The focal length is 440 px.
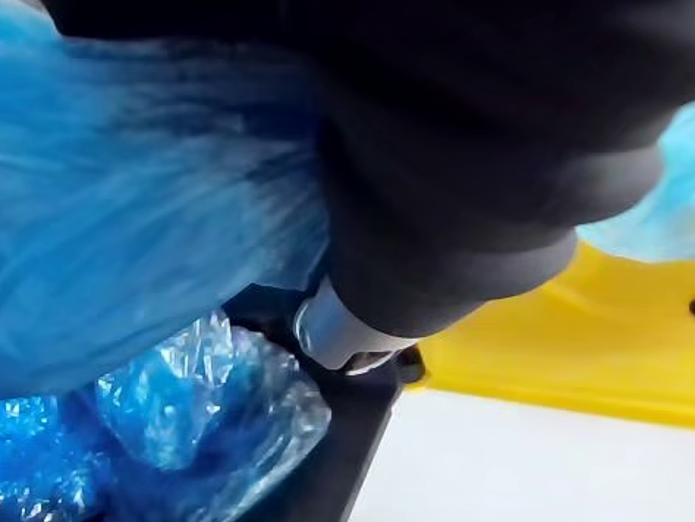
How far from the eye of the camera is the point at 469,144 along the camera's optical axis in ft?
0.21

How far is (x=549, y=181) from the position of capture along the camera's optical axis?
0.220 ft

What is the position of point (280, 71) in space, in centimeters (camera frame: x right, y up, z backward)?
(-1.3, 3.7, -8.8)

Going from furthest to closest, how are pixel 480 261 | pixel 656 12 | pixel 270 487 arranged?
1. pixel 270 487
2. pixel 480 261
3. pixel 656 12

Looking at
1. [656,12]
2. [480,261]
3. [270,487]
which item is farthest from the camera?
[270,487]

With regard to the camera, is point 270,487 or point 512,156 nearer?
point 512,156

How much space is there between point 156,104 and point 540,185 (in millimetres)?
76

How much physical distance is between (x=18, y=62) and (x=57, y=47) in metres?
0.01

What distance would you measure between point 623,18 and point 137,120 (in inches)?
3.41

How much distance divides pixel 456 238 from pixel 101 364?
92mm

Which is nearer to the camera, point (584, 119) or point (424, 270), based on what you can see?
point (584, 119)

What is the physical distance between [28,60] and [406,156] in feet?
0.27

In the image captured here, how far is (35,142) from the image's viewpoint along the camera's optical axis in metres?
0.10

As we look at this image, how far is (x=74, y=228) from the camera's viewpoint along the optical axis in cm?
9.8

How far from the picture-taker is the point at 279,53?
0.09 m

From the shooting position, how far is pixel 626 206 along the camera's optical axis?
75 millimetres

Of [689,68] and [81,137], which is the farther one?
[81,137]

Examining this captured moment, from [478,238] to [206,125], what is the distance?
0.06 m

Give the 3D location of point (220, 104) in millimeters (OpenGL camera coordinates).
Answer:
(-26, 32, -93)

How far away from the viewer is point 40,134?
97 millimetres

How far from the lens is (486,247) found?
0.266 ft

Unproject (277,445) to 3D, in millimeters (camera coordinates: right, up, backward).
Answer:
(-56, -147, -347)

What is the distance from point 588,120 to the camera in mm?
60
